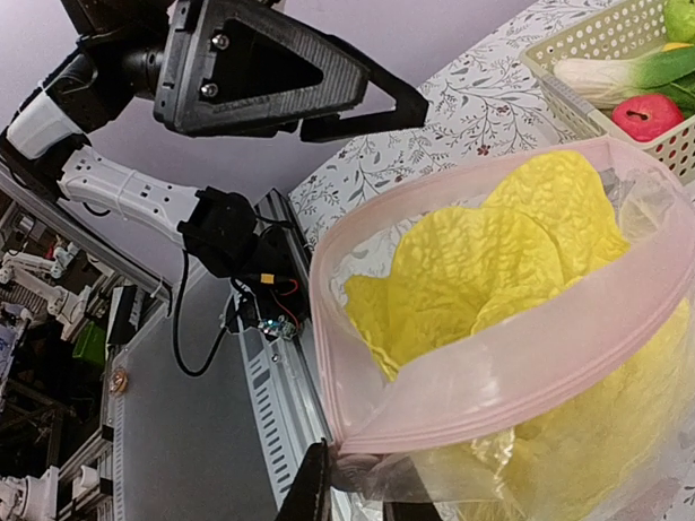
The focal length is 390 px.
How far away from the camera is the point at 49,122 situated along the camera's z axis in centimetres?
27.7

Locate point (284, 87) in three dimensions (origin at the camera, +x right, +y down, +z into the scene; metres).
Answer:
(-0.027, -0.074, 0.152)

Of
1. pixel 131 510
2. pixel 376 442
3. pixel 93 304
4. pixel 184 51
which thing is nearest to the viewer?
pixel 376 442

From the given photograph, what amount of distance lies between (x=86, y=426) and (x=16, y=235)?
2626mm

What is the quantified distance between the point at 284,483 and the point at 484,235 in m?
0.316

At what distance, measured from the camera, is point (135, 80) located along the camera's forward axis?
209mm

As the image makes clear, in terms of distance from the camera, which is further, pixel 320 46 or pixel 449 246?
pixel 449 246

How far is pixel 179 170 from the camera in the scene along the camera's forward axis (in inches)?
23.93

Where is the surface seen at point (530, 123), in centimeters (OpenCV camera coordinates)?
(21.5, -16.1, 40.0)

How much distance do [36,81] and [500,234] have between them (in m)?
0.662

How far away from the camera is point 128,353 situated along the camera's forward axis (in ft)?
2.323

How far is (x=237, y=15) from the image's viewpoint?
12.5 cm

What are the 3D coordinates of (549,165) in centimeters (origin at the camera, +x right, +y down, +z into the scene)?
(8.7, -4.1, 14.6)

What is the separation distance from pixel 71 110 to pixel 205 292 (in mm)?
435

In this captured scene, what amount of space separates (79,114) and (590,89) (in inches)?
18.19

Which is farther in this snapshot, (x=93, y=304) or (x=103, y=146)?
(x=93, y=304)

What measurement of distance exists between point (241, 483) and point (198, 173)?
0.494 m

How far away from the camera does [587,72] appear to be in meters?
0.308

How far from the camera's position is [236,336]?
506mm

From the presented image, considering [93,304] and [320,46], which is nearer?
[320,46]

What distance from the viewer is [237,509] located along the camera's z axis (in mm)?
345

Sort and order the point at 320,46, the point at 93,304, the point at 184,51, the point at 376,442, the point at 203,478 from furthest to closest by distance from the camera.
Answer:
the point at 93,304 > the point at 203,478 > the point at 184,51 > the point at 320,46 > the point at 376,442

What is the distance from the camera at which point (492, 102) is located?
46.2 cm
